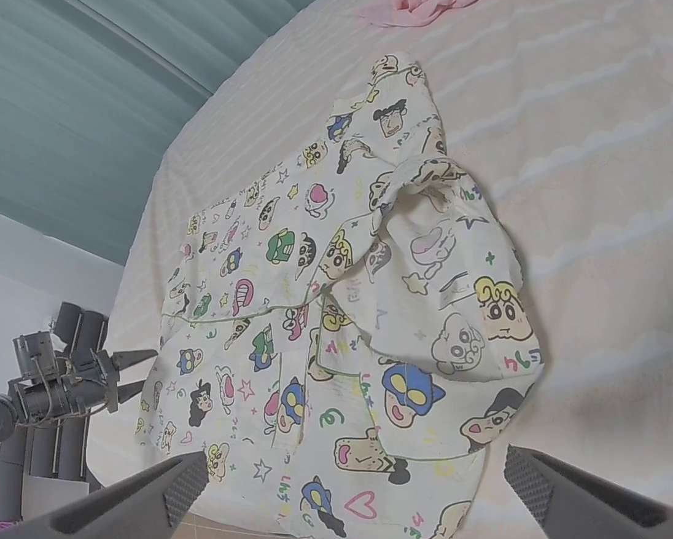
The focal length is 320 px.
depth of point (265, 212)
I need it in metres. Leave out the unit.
0.462

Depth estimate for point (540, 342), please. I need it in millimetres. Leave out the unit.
174

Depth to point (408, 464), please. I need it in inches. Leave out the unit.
7.6

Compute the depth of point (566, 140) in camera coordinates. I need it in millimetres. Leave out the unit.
210

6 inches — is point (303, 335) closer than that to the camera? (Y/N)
N

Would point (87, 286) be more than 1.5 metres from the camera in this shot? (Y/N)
Y

